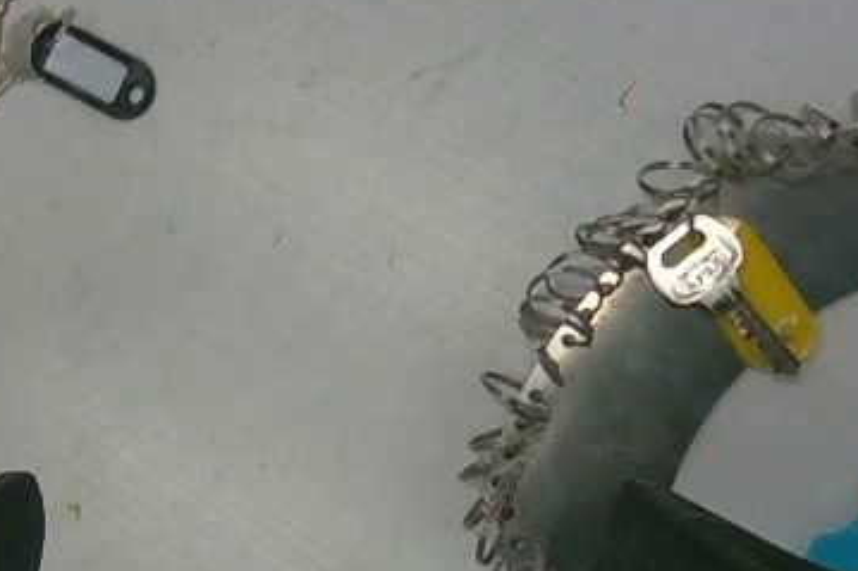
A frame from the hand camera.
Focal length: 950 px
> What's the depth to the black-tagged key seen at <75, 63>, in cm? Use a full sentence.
The distance from the camera to the black-tagged key seen at <75, 63> is 32.5 centimeters.
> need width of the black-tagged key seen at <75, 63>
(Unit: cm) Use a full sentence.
The real-world width of the black-tagged key seen at <75, 63> is close to 2.2 centimeters.
